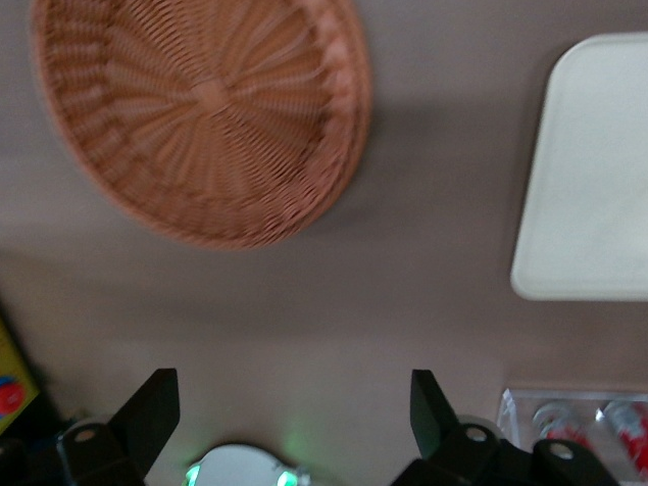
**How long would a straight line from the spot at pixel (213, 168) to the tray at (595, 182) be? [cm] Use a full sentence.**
The Euclidean distance from the spot at pixel (213, 168) to the tray at (595, 182) measures 38.8cm.

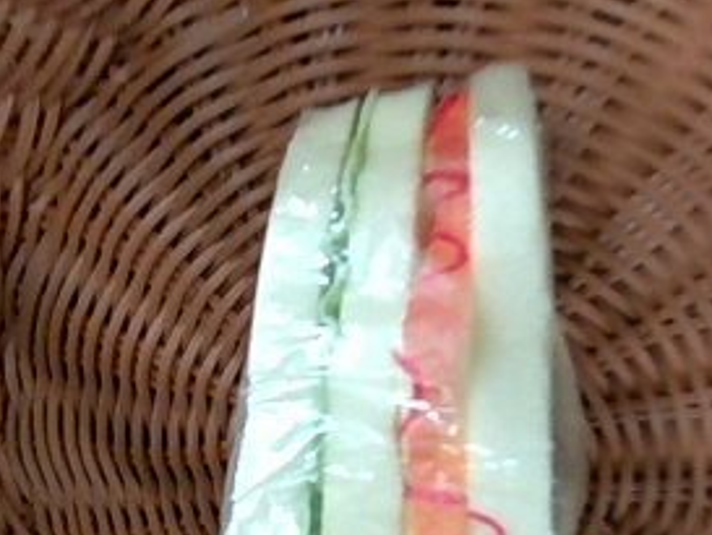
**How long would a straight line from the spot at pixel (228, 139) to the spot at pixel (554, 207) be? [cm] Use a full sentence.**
The Euclidean distance from the spot at pixel (228, 139) to the spot at pixel (554, 207) measures 7.2cm.

